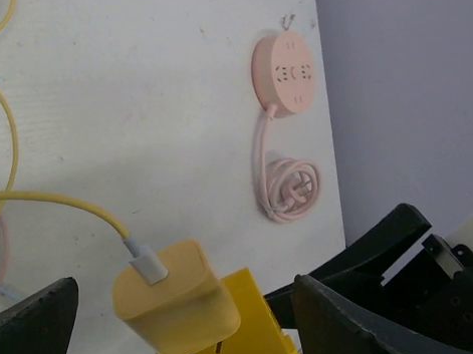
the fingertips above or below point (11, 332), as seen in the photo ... above
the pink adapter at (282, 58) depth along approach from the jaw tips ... 370 millimeters
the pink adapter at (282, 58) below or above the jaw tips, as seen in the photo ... above
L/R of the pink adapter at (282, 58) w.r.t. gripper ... right
